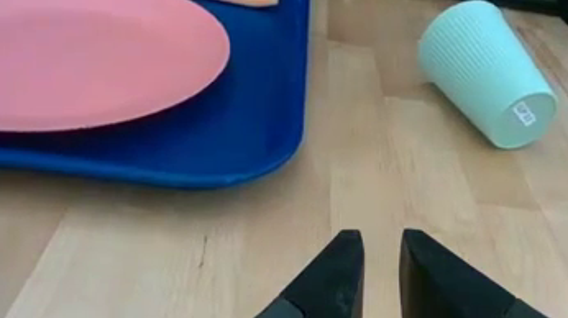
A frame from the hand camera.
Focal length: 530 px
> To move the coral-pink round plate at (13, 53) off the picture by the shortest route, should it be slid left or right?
left
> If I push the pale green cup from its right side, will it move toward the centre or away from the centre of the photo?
toward the centre
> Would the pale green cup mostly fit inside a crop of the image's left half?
no
